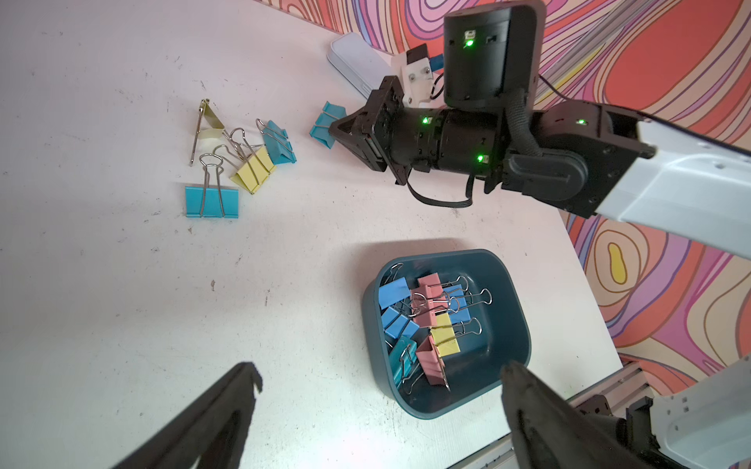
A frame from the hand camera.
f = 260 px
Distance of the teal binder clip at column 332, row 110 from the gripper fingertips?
The teal binder clip at column 332, row 110 is 0.426 meters away.
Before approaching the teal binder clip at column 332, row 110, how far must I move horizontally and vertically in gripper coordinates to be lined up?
Shift 0.073 meters to the left and 0.058 meters up.
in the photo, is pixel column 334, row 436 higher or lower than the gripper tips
Pixel column 334, row 436 is lower in the photo.
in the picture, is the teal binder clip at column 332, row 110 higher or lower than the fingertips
In the picture, the teal binder clip at column 332, row 110 appears higher than the fingertips.
